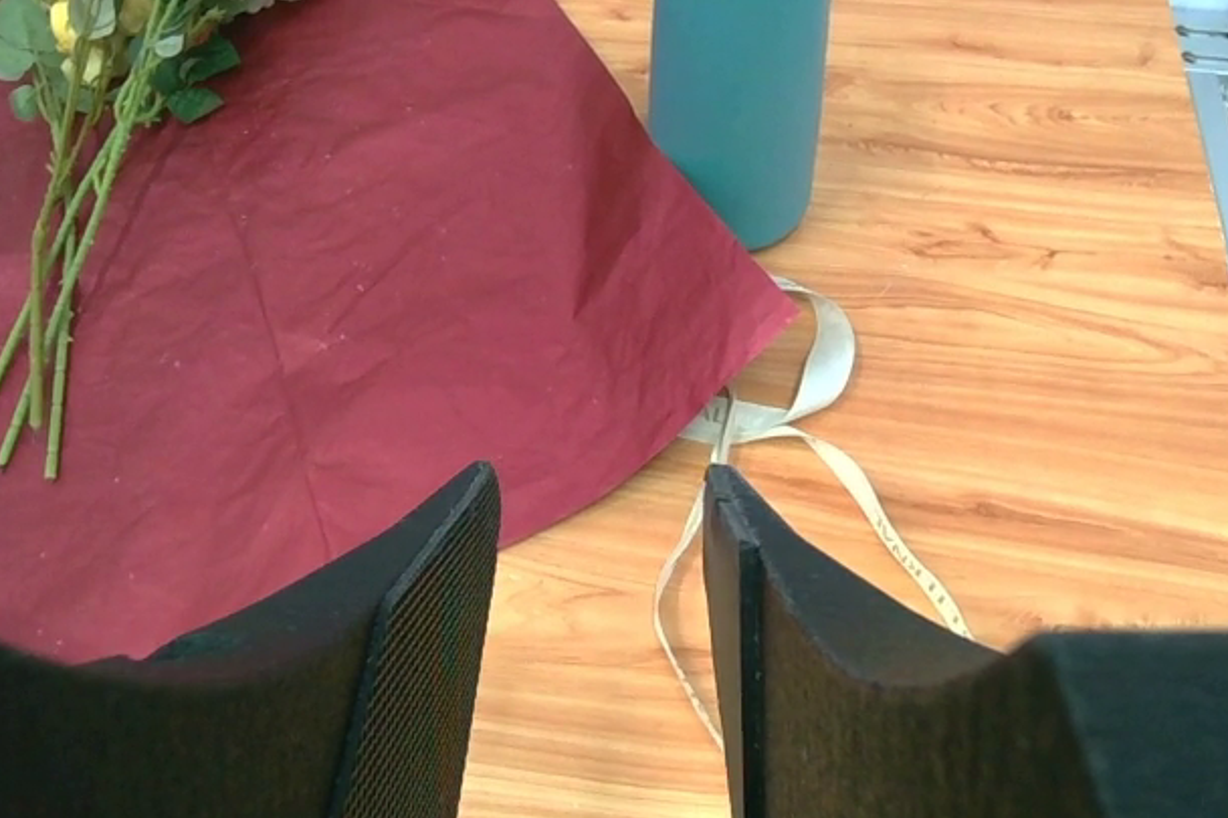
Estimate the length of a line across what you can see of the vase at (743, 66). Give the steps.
Actual size ≈ 8.4 cm
Edge pixels: (651, 60), (822, 72)
Apparent size = √((822 - 651)² + (72 - 60)²) = 171 px
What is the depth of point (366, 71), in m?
0.61
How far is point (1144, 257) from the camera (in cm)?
50.7
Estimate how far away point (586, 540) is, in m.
0.43
